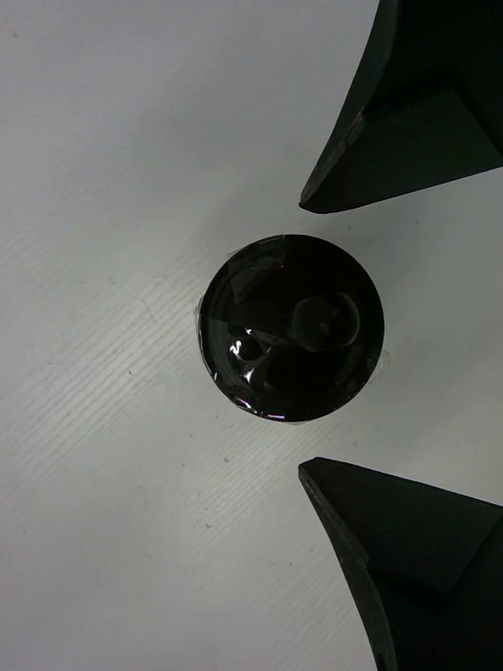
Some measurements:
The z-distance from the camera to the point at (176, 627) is 23.2 cm.
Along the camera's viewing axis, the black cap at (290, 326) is 12.3 cm out.
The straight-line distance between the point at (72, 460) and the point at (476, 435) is 23.9 cm.
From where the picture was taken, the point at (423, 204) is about 24.9 cm away.
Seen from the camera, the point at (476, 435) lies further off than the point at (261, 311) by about 12.8 cm.
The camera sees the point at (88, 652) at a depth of 22.7 cm.
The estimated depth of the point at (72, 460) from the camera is 22.7 cm.
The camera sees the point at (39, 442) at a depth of 22.5 cm.
